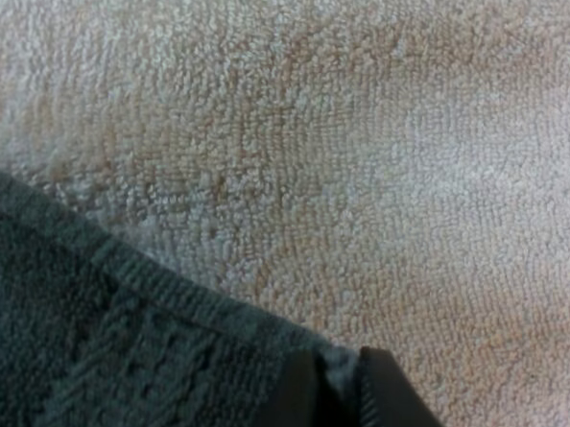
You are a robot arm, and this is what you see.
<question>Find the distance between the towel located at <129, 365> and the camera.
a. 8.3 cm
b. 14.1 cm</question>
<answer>b</answer>
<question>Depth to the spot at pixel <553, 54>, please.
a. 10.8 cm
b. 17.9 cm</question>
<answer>b</answer>
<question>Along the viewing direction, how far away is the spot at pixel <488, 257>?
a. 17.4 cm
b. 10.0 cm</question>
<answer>a</answer>
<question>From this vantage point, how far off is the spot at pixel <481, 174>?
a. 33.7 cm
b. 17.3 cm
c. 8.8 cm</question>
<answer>b</answer>
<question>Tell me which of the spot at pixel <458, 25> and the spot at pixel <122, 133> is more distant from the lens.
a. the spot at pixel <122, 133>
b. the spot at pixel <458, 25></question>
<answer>b</answer>
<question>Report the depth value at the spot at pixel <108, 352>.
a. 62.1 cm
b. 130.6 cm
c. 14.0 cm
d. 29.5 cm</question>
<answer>c</answer>
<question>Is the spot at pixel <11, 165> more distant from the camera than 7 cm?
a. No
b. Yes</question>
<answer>b</answer>
